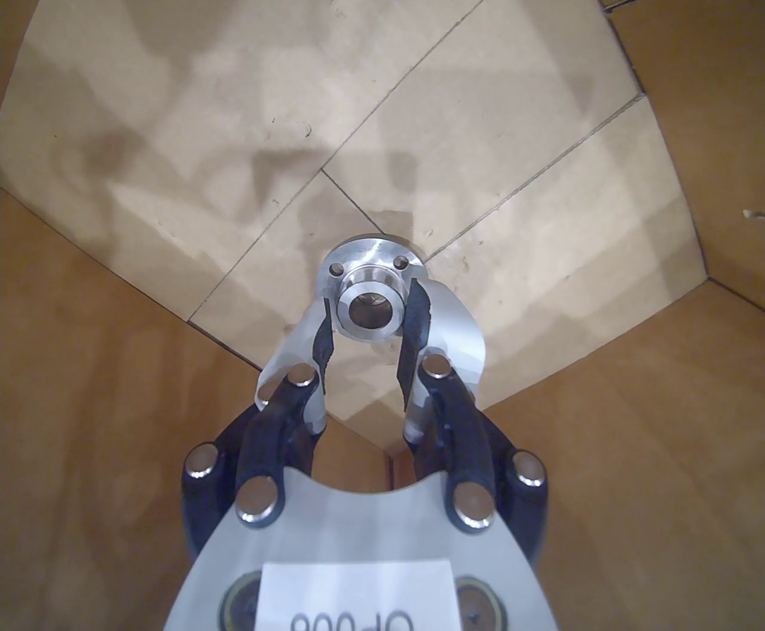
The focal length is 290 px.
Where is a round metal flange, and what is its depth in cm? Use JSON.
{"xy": [365, 276], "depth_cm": 12.6}
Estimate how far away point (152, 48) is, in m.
0.093
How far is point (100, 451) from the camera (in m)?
0.101
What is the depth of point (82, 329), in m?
0.118
